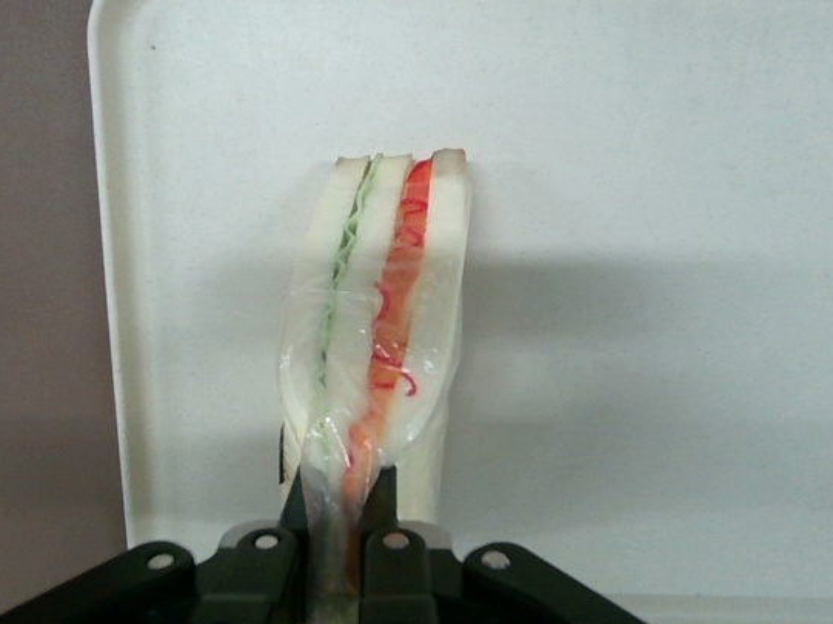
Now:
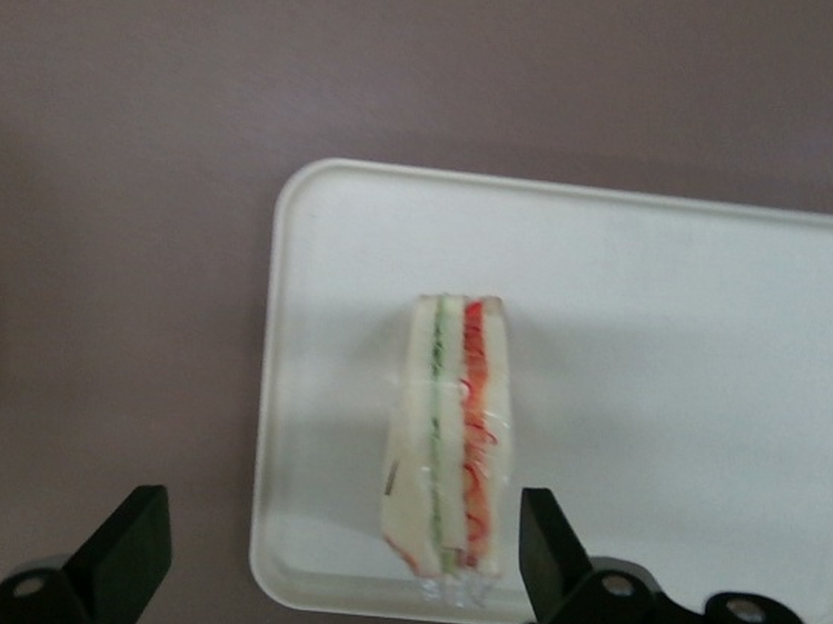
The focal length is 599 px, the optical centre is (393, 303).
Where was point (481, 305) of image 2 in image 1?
[430, 166]
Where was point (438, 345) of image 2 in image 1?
[350, 235]
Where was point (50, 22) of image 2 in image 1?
out of view
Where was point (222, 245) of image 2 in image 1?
[21, 107]
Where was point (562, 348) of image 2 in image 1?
[559, 234]
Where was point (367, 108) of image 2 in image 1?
out of view
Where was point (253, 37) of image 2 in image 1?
out of view
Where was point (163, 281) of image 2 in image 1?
out of view
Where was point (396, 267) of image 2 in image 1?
[289, 120]
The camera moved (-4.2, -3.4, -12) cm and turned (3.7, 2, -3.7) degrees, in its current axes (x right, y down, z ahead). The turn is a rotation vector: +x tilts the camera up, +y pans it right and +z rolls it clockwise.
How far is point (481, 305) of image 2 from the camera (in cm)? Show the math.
In image 1: (430, 166)
Lens distortion: small
Corrected for the turn = (430, 166) rotated by (-3.7, -2, 3.7) degrees = (416, 208)
Shift in y = 208 − 305 = -97 px
Pixels from centre = 208 − 303 = -95 px
Depth = (focal length × move down − pixels from centre × move ahead) / shift = (599 × (-3.4) − (-95) × (-12)) / (-97) = (-2036.6 − 1140) / (-97) = -3176.6 / (-97) = 32.7 cm
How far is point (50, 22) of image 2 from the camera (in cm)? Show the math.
In image 1: out of view, so can't triangulate
Depth ≈ 31.6 cm
